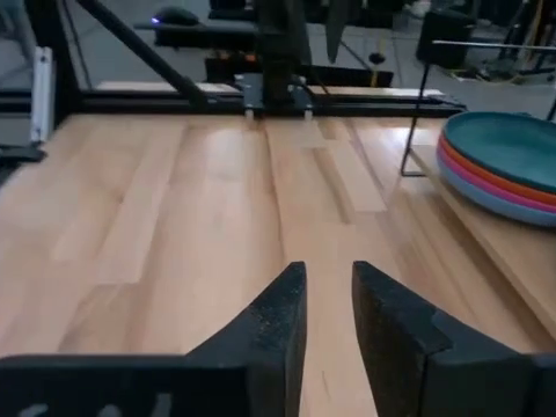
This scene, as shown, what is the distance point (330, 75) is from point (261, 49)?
98.8 centimetres

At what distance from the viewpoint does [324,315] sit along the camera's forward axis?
12.50 inches

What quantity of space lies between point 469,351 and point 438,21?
5.128 metres

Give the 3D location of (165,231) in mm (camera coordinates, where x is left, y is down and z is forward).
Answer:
(120, 24, 406)

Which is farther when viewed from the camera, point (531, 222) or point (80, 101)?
point (80, 101)

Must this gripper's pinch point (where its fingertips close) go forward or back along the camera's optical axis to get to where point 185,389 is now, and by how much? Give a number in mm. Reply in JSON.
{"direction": "back", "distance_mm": 73}

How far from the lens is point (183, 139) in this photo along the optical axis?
59.4 cm

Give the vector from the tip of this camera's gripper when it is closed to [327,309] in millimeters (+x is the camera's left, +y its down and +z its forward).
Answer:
(-27, 69, 214)

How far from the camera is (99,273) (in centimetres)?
35.2

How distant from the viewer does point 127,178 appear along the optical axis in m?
0.491

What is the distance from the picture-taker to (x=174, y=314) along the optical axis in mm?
315

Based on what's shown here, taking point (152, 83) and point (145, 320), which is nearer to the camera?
point (145, 320)

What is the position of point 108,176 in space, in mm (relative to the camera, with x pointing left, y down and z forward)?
(218, -41, 494)

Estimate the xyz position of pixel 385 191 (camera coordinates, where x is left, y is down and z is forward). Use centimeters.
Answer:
(-14.1, -2.2, 48.4)

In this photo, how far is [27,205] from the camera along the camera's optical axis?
1.429 ft

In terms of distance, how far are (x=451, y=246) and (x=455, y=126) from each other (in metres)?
0.143

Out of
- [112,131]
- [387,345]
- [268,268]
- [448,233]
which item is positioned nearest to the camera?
[387,345]

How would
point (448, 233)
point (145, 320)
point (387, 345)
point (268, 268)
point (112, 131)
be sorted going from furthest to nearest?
point (112, 131) → point (448, 233) → point (268, 268) → point (145, 320) → point (387, 345)

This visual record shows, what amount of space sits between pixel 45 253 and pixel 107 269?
6.8 centimetres

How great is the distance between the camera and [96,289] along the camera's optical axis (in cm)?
33.6

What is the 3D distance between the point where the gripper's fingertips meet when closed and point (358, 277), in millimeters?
11

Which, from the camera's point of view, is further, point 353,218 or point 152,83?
point 152,83

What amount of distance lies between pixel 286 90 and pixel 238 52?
0.551 meters

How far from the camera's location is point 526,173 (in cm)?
38.4

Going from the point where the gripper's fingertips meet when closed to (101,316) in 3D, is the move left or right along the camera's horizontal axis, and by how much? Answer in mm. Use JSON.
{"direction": "left", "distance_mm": 160}

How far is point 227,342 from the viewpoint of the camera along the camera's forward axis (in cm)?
6.2

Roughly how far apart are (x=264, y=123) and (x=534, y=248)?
45.8cm
